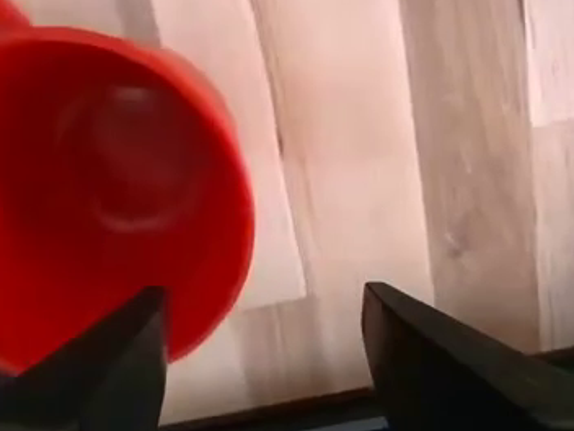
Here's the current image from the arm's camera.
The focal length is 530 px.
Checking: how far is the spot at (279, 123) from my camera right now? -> 20.8cm
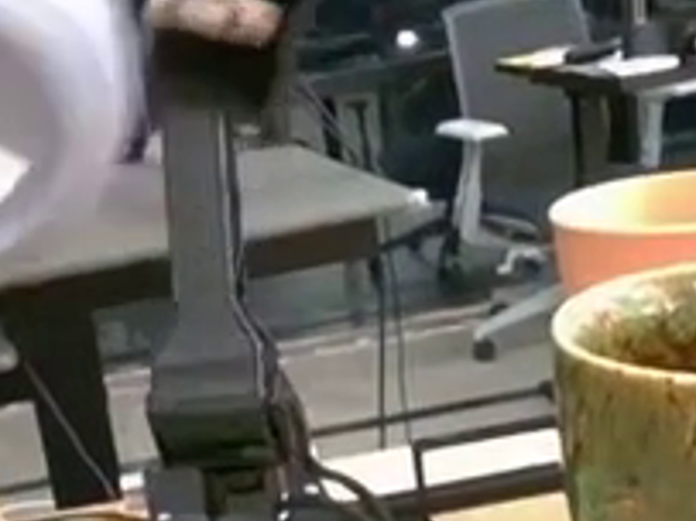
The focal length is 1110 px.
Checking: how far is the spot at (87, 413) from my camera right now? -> 120.6cm
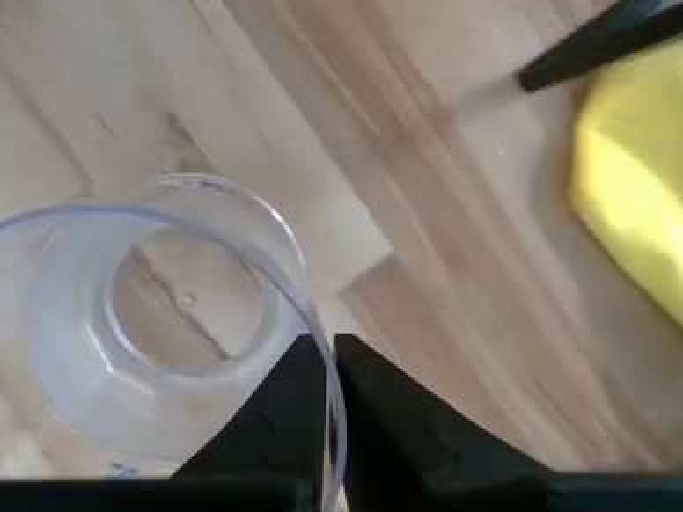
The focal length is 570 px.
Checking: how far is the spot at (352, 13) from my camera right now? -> 25.0cm
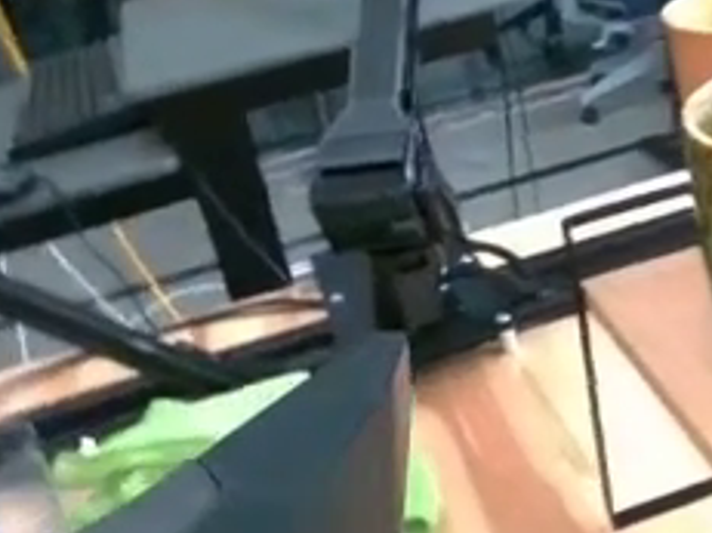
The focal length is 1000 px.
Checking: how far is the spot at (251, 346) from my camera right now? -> 83.6cm
